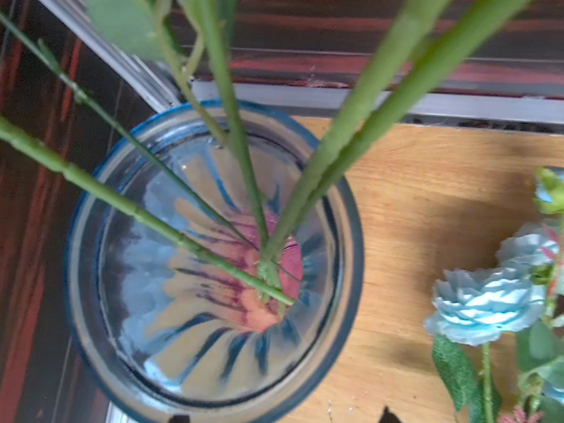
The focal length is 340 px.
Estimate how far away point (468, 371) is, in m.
0.242
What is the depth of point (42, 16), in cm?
25.4
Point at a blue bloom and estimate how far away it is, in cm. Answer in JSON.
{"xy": [487, 302], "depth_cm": 22.5}
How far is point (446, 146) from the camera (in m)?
0.302
